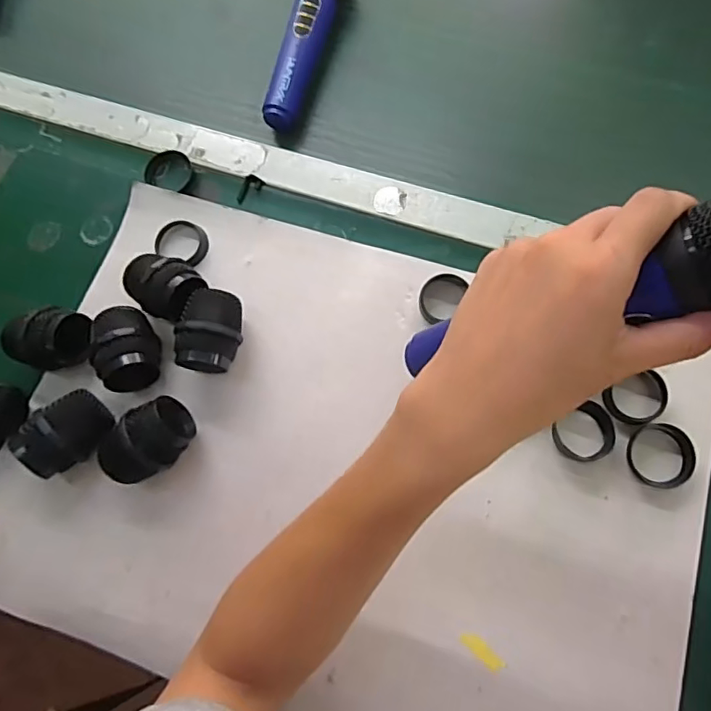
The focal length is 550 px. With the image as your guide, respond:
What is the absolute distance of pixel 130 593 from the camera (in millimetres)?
429

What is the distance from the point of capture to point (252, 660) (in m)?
0.306

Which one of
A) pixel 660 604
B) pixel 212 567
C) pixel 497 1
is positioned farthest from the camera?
pixel 497 1

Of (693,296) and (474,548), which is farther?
(474,548)

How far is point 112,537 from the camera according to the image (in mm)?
438

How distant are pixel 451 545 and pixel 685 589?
156mm

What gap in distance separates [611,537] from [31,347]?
1.458ft

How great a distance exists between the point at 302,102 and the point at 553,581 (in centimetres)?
45.5

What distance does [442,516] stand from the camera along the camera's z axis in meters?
0.399

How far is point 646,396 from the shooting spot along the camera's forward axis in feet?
1.266

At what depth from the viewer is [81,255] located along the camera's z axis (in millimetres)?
503

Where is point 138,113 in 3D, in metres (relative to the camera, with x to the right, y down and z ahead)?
(-0.208, -0.237, 0.540)

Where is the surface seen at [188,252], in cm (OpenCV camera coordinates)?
(-14.0, -9.0, 48.0)

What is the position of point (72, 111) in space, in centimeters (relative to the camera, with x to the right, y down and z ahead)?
(-27.4, -24.1, 55.0)

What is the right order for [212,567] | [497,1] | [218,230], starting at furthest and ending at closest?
1. [497,1]
2. [218,230]
3. [212,567]

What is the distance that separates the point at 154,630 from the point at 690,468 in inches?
15.38

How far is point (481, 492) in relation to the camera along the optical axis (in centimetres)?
39.9

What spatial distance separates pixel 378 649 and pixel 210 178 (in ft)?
1.325

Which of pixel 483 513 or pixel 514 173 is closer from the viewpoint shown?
pixel 483 513

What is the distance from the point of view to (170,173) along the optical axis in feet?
1.666

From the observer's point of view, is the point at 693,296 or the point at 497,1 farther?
the point at 497,1

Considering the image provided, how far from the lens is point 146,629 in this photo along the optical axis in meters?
0.420

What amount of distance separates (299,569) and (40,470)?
24.2cm
